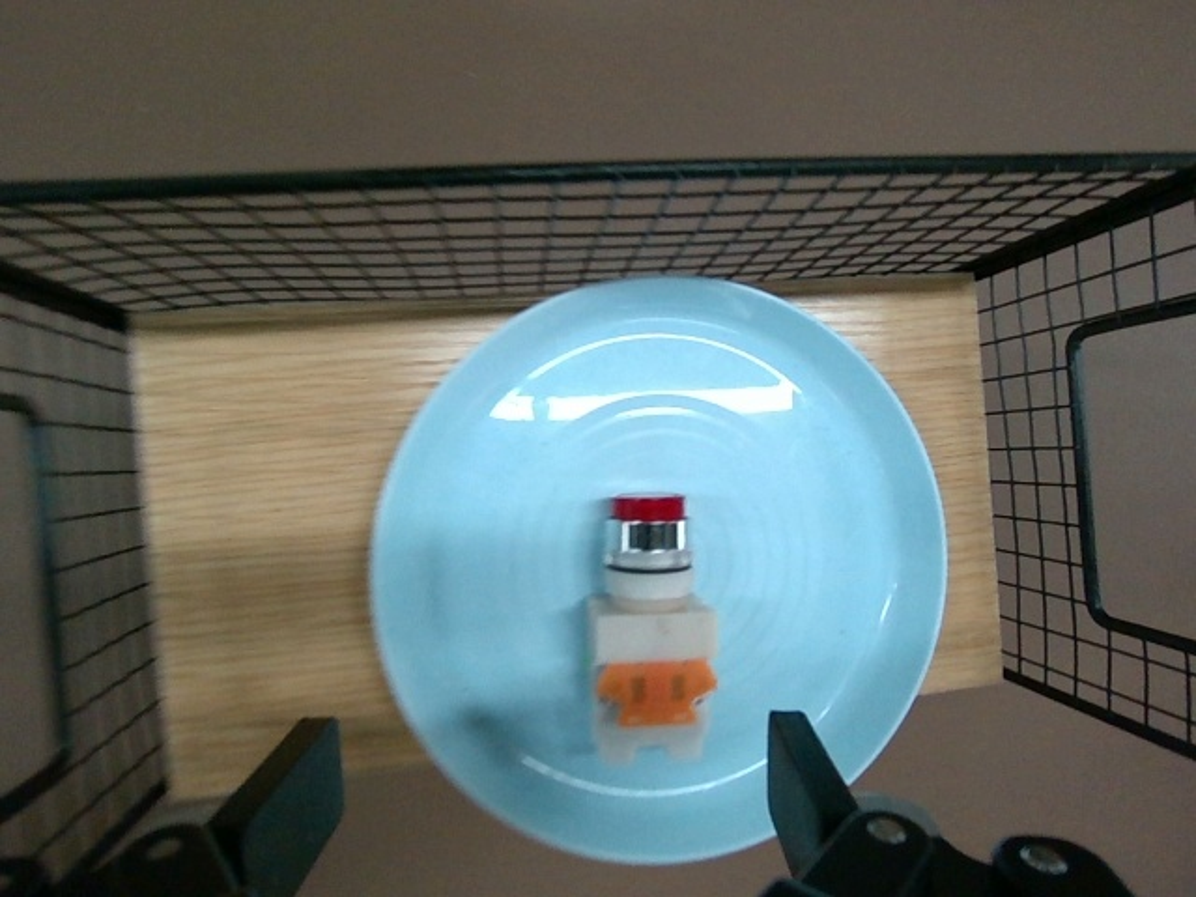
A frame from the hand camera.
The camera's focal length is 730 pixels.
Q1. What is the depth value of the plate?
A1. 0.248 m

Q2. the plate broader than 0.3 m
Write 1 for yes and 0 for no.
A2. 0

